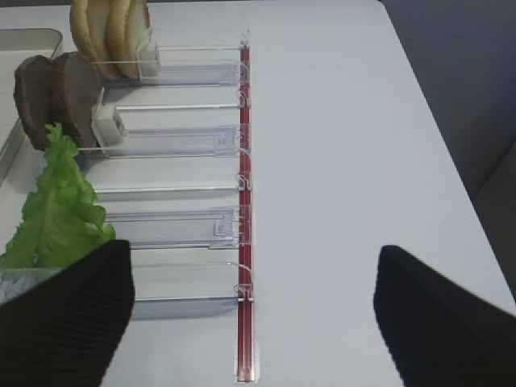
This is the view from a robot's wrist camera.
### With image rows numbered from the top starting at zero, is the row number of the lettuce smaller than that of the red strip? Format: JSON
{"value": "yes"}

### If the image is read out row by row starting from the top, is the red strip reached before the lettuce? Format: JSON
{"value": "no"}

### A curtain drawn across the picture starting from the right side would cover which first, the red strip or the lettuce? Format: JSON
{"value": "the red strip"}

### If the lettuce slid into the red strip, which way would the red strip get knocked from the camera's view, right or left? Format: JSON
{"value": "right"}

